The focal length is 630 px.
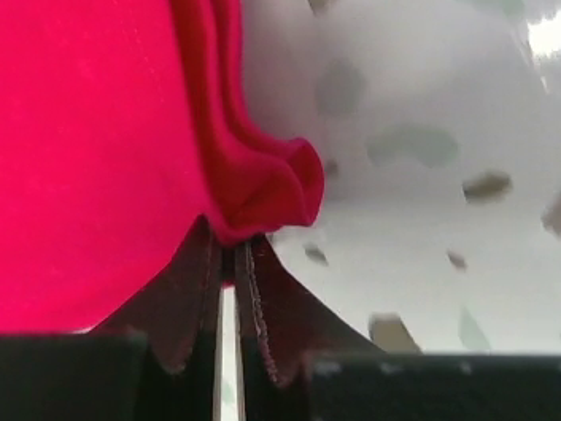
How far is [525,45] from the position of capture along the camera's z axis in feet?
0.412

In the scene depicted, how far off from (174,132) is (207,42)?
0.024 meters

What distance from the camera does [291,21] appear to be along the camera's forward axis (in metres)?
0.133

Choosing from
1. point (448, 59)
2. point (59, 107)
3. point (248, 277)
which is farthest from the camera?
point (59, 107)

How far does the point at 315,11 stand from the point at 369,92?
2.1cm

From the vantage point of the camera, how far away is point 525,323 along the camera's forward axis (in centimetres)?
16.1

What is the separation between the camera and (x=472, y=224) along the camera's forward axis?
0.149 m

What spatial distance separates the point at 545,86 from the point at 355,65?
0.039 metres

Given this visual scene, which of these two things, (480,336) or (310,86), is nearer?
(310,86)

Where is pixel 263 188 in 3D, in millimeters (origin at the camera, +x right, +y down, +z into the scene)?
(-4, -5, 144)

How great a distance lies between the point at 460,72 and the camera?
0.430 ft

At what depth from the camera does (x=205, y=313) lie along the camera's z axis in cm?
9.0

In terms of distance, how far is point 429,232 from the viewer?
15.3cm

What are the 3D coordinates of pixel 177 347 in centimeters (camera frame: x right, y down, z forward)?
(-1.2, 1.6, 7.5)

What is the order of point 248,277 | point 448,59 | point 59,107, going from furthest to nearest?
point 59,107 > point 448,59 > point 248,277

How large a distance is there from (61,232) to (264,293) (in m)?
0.091

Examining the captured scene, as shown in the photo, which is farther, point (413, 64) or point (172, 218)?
point (172, 218)

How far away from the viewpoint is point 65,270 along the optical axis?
173 millimetres

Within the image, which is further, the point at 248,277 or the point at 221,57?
the point at 221,57

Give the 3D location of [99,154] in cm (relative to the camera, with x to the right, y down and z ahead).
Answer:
(-4.6, -1.4, 15.4)

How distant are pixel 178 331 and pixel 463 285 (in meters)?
0.097

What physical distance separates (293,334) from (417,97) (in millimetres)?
74

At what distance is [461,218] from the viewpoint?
0.149 meters
